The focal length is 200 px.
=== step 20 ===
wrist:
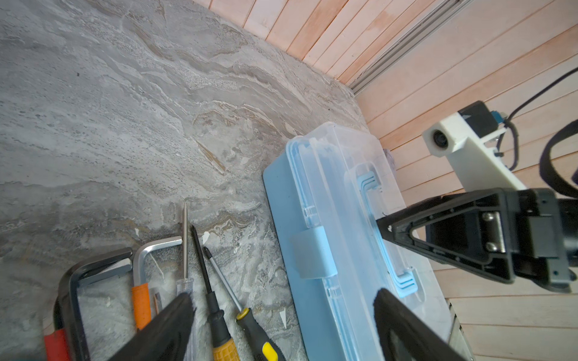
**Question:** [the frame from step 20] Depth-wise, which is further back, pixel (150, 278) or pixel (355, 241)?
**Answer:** Pixel (355, 241) is deeper.

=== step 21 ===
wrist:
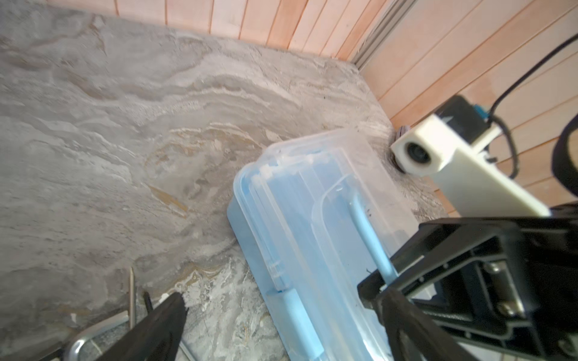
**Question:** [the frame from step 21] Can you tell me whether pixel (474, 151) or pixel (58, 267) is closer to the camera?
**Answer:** Pretty sure it's pixel (474, 151).

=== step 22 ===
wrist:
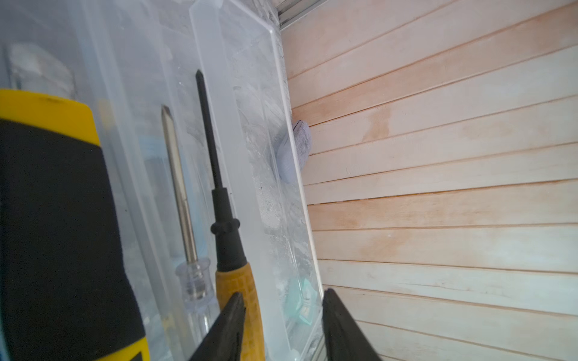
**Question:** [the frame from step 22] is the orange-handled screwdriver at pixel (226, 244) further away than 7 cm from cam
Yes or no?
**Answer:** Yes

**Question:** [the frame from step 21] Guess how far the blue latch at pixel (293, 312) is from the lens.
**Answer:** Roughly 15.4 cm.

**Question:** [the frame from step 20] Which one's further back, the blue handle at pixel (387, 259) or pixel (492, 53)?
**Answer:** My answer is pixel (492, 53).

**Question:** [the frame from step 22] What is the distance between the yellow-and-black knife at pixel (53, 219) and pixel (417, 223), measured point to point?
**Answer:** I'd say 51.1 cm.

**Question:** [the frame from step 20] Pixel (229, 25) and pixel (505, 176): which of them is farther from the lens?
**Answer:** The farther one is pixel (229, 25).

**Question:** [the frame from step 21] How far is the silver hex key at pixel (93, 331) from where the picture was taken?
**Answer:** Around 16.3 cm.

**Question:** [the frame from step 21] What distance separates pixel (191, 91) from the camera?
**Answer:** Maybe 30.3 cm.

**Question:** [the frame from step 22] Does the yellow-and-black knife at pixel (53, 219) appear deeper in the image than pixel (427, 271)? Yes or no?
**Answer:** No

